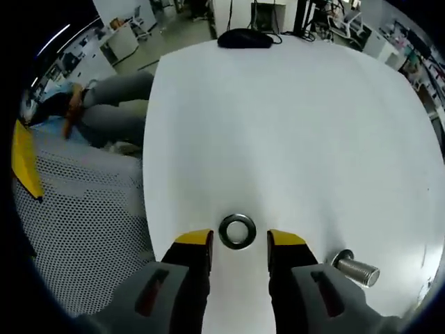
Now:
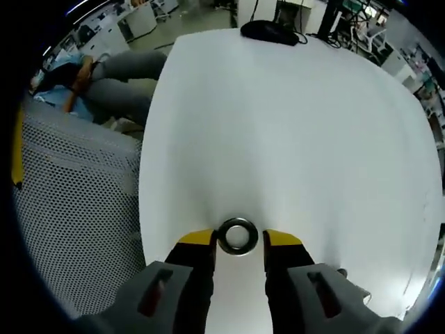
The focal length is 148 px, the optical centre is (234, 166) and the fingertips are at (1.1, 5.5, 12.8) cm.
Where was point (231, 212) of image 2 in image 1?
[230, 210]
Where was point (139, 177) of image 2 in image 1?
[143, 191]
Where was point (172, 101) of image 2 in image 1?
[165, 119]
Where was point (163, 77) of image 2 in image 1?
[153, 97]
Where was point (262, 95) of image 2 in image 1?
[246, 101]
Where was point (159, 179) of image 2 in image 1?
[163, 191]
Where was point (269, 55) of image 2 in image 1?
[249, 61]
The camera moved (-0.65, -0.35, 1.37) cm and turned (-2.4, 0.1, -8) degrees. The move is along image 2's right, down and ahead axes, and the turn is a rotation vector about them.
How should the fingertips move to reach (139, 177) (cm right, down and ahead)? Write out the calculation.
In image 1: (143, 191)
Lens distortion: too large to triangulate
Depth by eye ≈ 13.7 cm
Right of the camera ≈ -10.4 cm
Down from the camera ≈ 1.1 cm
From the fingertips = (right, down, depth) − fingertips = (-10.4, 1.1, 13.7) − (1.1, 5.5, 12.8) = (-11.5, -4.4, 0.9) cm
Between the fingers? no
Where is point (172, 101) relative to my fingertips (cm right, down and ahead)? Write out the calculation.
In image 1: (165, 119)
Lens distortion: too large to triangulate
Depth by eye ≈ 16.0 cm
Right of the camera ≈ -7.7 cm
Down from the camera ≈ -8.1 cm
From the fingertips = (right, down, depth) − fingertips = (-7.7, -8.1, 16.0) − (1.1, 5.5, 12.8) = (-8.8, -13.6, 3.2) cm
Between the fingers? no
